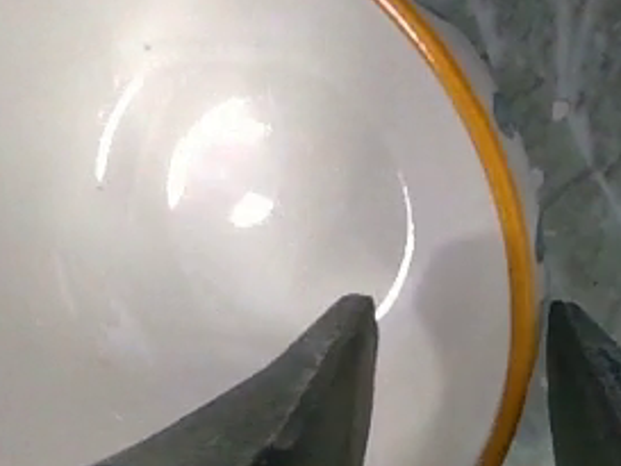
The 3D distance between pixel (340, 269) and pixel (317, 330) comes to 3.2 centimeters.
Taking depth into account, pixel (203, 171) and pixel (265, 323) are 2.9 centimeters apart.
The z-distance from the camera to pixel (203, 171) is 15.9 centimeters.
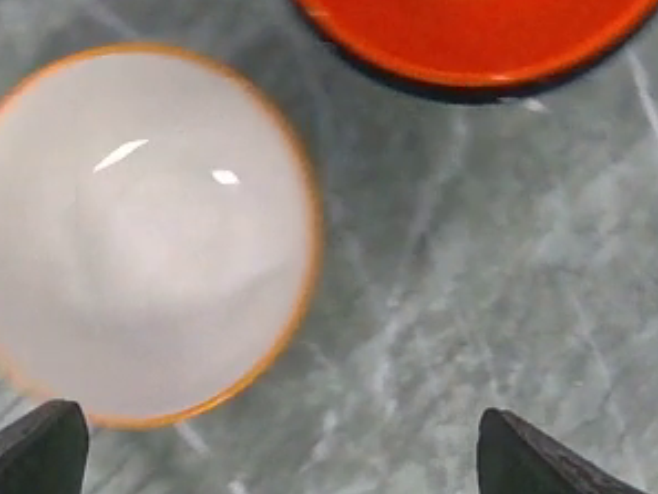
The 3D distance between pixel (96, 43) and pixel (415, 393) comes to 16.6 centimeters.
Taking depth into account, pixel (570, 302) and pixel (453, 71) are 9.8 centimeters apart.
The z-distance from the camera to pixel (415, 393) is 29.2 centimeters.
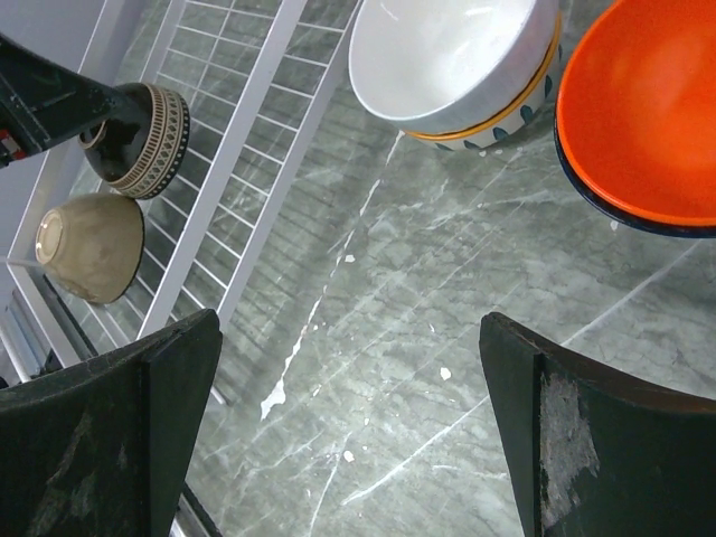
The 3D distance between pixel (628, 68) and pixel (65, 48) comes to 68.7 centimeters.
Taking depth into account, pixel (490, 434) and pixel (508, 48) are 20.7 centimeters apart.
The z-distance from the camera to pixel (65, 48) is 58.9 centimeters.
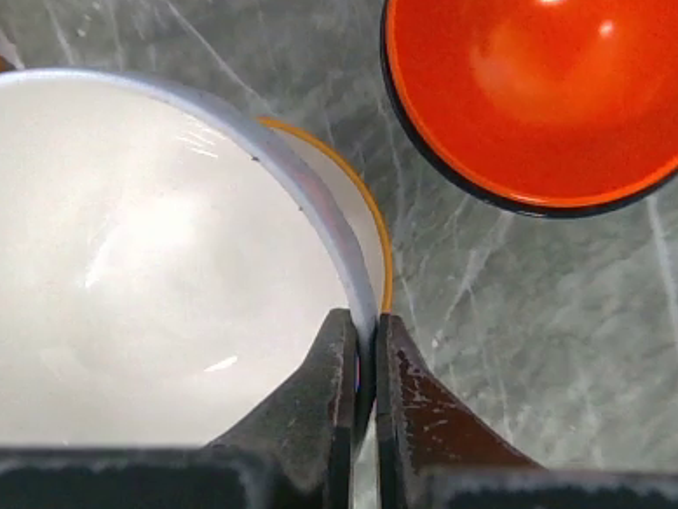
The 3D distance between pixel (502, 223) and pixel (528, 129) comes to 5.3 centimeters.
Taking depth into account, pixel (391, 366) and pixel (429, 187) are 17.9 centimeters apart.
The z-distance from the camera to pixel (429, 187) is 28.3 centimeters.
